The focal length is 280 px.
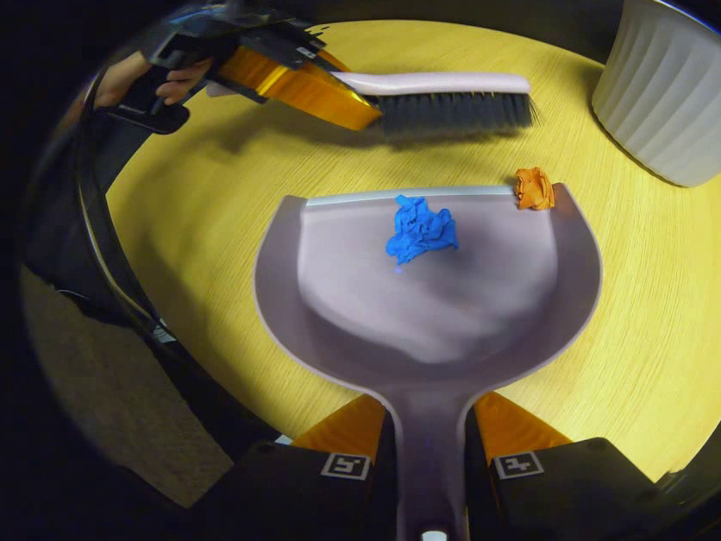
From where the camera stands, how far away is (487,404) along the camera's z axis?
103 mm

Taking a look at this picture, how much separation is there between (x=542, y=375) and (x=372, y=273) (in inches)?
5.67

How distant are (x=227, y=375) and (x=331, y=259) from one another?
156 millimetres

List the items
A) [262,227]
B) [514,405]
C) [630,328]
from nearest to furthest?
[514,405], [630,328], [262,227]

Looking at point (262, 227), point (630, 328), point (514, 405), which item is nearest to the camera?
point (514, 405)

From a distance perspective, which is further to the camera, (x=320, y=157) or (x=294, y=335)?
(x=320, y=157)

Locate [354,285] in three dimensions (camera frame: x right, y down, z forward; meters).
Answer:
(-0.004, 0.011, 0.187)

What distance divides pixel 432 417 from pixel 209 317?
22.2 centimetres

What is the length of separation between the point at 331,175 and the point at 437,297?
155 millimetres

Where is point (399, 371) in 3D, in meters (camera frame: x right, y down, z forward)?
(0.021, 0.069, 0.154)

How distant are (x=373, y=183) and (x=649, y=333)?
27.3cm

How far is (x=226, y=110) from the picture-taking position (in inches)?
13.90

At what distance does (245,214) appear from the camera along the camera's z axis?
0.253 meters

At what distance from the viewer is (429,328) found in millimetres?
166

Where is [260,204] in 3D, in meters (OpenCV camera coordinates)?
(-0.100, -0.071, 0.250)

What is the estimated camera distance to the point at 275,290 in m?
0.170

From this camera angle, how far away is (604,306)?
0.458 feet

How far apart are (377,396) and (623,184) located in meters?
0.279

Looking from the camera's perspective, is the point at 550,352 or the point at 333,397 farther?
the point at 333,397

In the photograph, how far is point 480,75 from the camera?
13.0 centimetres

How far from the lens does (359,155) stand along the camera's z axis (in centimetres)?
23.5

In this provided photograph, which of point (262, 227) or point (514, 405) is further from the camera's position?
point (262, 227)

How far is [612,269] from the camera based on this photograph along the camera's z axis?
14.3 centimetres
